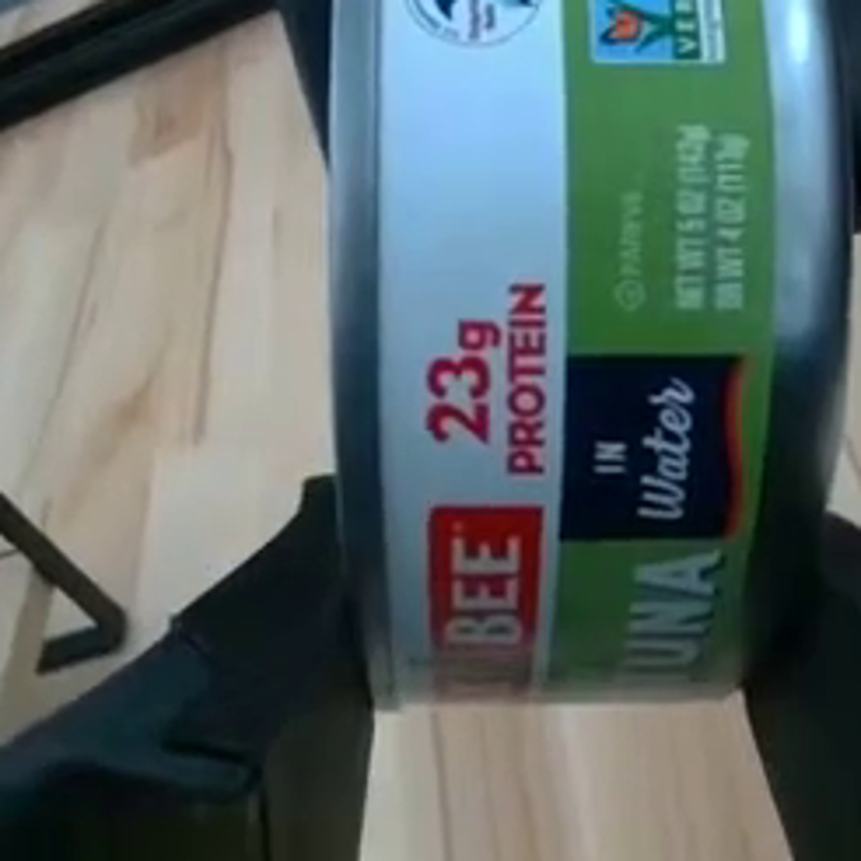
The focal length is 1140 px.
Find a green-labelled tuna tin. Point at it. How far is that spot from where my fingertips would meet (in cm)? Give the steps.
Where the fingertips would meet: at (549, 542), depth ≈ 11.0 cm
Green-labelled tuna tin: at (593, 239), depth ≈ 7.5 cm
Ahead = object depth − fingertip depth = 7.5 − 11.0 = -3.5 cm
Right of the fingertips ≈ 0.0 cm
Down from the fingertips ≈ -2.6 cm
Distance = √(ahead² + right² + down²) = √((-3.5)² + 0.0² + (-2.6)²) = 4.4 cm
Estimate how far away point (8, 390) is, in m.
0.48
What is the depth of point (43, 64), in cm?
68.0
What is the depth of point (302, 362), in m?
0.41
